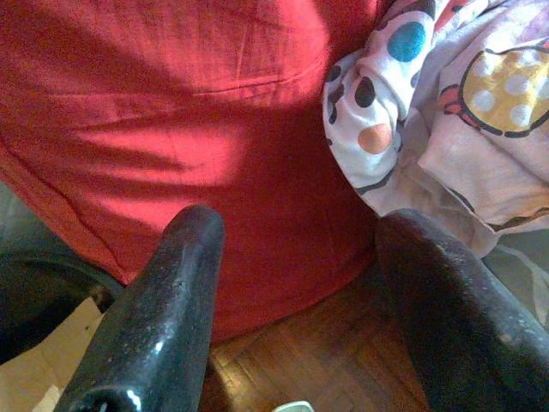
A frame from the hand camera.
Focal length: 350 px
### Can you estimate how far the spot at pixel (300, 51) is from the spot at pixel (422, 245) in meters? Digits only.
0.168

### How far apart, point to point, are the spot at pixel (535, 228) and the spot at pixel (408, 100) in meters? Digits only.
0.122

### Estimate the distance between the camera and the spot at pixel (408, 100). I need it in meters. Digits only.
0.239

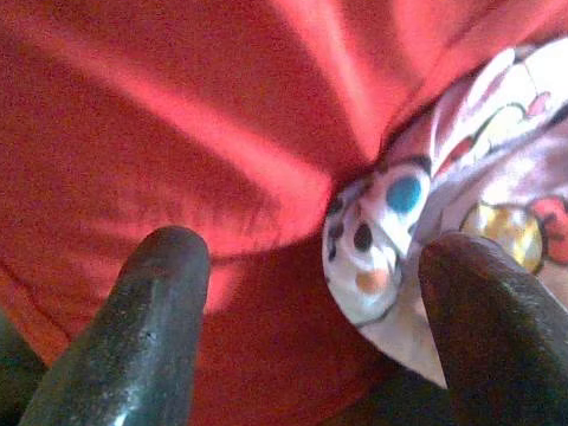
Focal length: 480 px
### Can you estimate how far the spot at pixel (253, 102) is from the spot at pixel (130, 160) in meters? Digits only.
0.056

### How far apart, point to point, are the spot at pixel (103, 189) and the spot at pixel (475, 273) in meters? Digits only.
0.169

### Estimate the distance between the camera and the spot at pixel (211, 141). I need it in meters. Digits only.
0.205

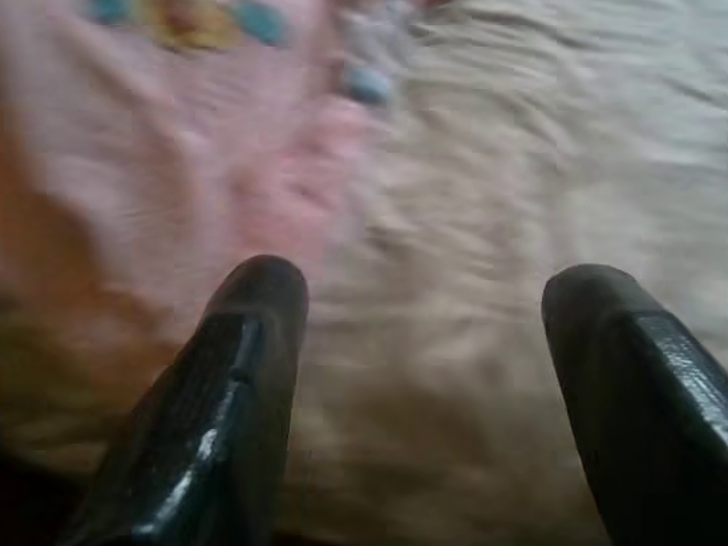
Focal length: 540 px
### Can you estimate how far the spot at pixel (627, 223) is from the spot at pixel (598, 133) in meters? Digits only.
0.101

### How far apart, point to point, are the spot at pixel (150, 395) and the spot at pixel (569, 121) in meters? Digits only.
0.473

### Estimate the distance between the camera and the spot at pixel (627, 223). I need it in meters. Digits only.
0.406

